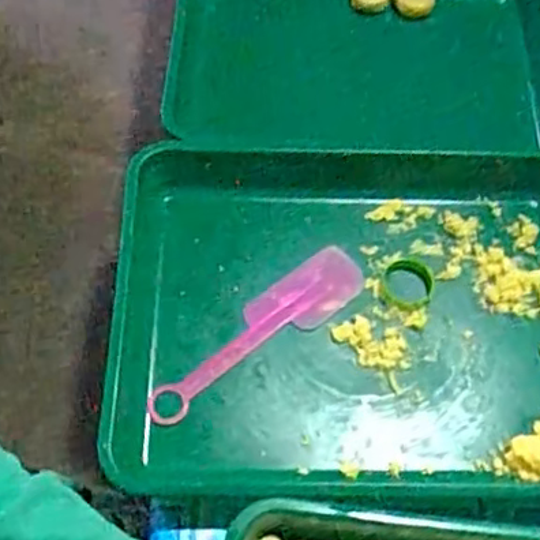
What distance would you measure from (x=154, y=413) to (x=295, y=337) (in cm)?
11.6

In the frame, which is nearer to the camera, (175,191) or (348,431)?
(348,431)

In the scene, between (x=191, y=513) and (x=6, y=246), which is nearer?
(x=191, y=513)

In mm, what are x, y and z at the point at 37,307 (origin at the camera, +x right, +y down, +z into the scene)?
(-448, 72, 1480)

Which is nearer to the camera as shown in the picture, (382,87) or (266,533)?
(266,533)

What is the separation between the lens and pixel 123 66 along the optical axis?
1.651 meters

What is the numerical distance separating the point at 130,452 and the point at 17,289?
1.035 metres

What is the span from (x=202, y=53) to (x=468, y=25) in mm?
273

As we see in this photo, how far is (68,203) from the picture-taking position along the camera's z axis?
4.884 ft

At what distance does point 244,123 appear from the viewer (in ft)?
2.709

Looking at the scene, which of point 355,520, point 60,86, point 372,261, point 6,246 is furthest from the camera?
point 60,86

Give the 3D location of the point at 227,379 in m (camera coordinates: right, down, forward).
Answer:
(-0.031, 0.079, 0.553)

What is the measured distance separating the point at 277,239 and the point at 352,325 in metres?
0.094

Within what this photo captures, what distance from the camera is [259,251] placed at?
599mm

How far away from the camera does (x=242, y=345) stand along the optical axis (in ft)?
1.854

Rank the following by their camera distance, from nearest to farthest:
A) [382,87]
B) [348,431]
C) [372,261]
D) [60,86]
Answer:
[348,431]
[372,261]
[382,87]
[60,86]

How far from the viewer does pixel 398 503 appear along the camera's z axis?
19.15 inches

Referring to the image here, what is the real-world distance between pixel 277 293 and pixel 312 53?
33.3 centimetres

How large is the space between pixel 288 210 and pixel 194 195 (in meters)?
0.077

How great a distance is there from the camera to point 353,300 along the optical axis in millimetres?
583

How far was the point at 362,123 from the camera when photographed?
817 mm

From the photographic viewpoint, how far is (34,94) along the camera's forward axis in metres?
1.549

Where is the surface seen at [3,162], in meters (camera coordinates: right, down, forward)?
(-0.519, -0.209, 1.498)
